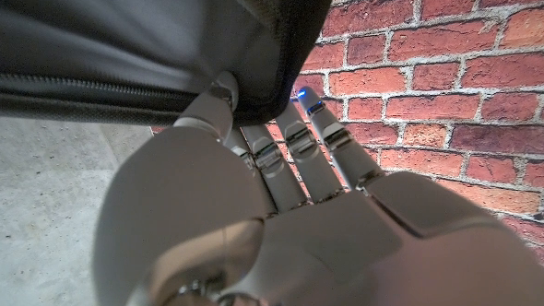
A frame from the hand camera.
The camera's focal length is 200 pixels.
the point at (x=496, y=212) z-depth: 51.3 centimeters
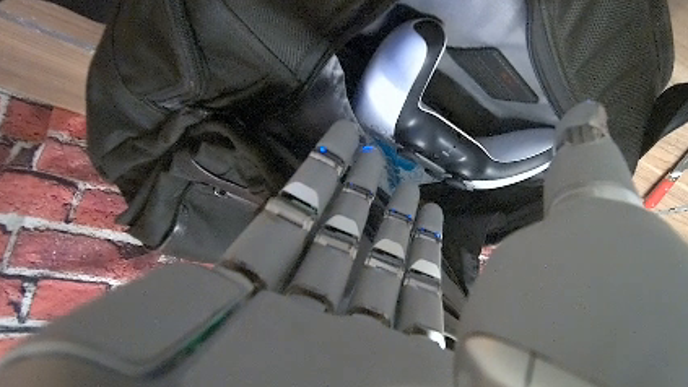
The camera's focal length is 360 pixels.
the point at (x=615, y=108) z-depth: 19.6 centimeters
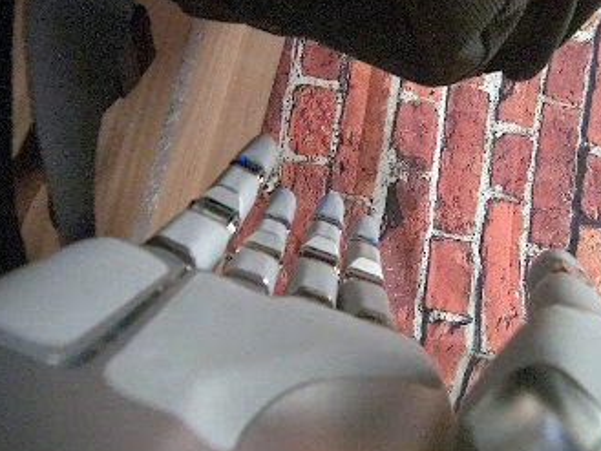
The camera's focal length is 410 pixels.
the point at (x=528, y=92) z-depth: 50.8 centimeters
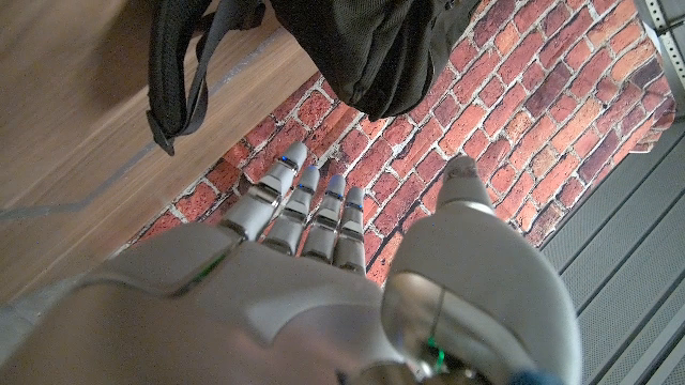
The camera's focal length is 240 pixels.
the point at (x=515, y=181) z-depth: 75.1 centimeters
